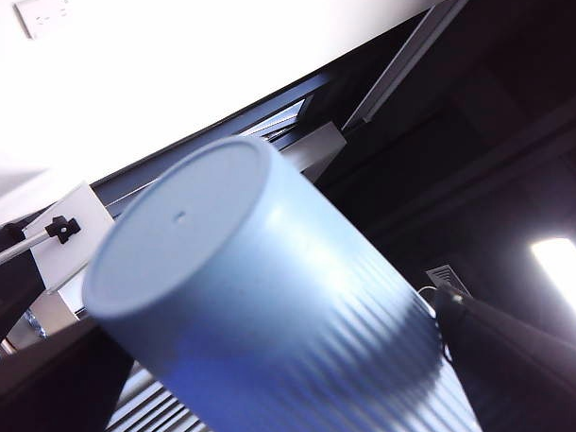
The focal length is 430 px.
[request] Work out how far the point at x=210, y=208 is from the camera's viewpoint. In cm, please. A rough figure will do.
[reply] 9 cm
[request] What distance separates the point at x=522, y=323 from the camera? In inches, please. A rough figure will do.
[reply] 3 in
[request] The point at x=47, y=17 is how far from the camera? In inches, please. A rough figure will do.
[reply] 31 in
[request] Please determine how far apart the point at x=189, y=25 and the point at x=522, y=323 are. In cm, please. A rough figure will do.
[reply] 101 cm
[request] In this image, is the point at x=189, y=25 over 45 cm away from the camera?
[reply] yes
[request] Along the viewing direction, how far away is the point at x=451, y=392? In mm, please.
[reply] 103 mm
